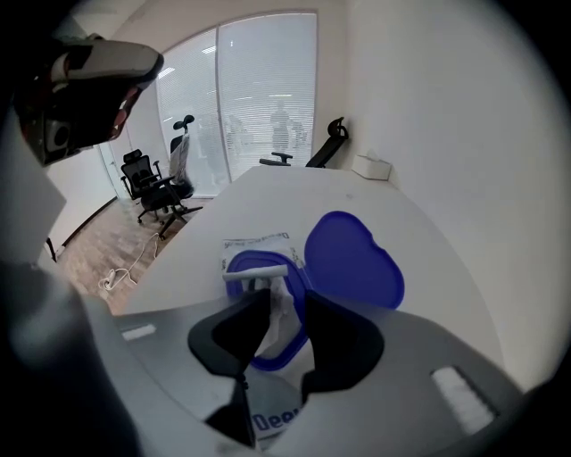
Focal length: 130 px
Please tell me the depth of pixel (219, 212) as seen from the camera.
[A] 0.72 metres [B] 0.44 metres [C] 1.19 metres [D] 0.27 metres

D

For my depth test, please say which of pixel (274, 134) and pixel (218, 173) is the farther object.
[A] pixel (218, 173) [B] pixel (274, 134)

A

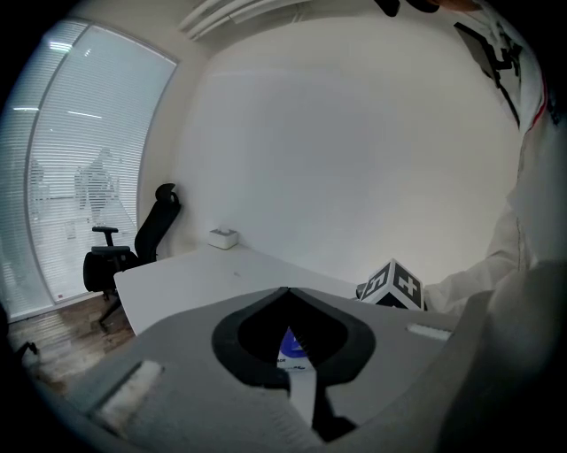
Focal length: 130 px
Please tell me the depth of pixel (305, 218) as seen from the camera.
[A] 3.71 metres [B] 0.58 metres [C] 2.00 metres [D] 1.08 metres

B

For my depth test, please say which of pixel (171, 232) and pixel (283, 272) is the farther object.
[A] pixel (171, 232) [B] pixel (283, 272)

A

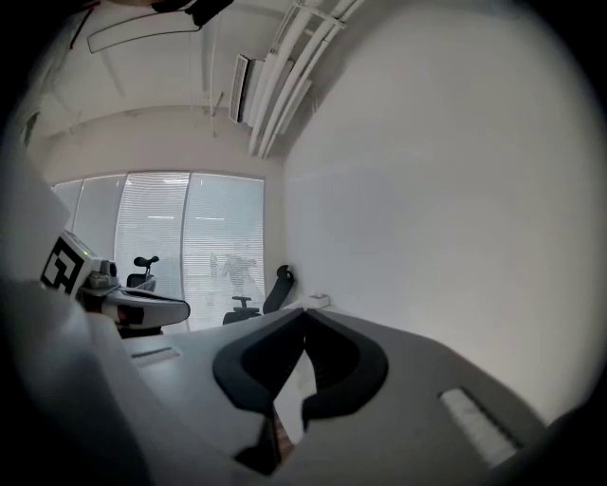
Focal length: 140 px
Please tell me the depth of pixel (281, 254) as seen from the camera.
[A] 5.42 metres [B] 3.26 metres [C] 1.96 metres

C

For my depth test, please say which of pixel (393, 210) and pixel (227, 123) is the farther object.
[A] pixel (393, 210) [B] pixel (227, 123)

B

